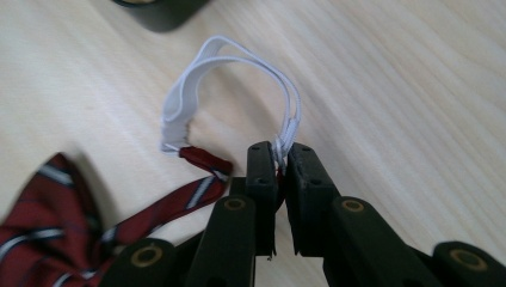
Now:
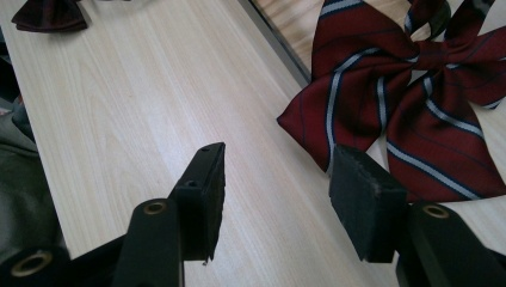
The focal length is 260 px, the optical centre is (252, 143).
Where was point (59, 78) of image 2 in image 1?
out of view
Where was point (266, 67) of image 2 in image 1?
out of view
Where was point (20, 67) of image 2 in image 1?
out of view
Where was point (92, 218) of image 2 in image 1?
out of view
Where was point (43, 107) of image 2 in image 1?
out of view
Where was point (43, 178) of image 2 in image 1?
out of view
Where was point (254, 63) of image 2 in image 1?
out of view
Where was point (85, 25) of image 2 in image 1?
out of view
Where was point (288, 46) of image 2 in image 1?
out of view
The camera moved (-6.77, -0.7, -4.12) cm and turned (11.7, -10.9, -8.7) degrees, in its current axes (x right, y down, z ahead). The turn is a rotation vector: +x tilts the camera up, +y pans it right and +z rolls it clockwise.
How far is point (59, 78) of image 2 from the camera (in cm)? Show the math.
Same point in image 1: out of view, so can't triangulate
Depth by eye ~ 25.0 cm
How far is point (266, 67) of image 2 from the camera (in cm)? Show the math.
Same point in image 1: out of view, so can't triangulate
Depth by eye ~ 20.9 cm
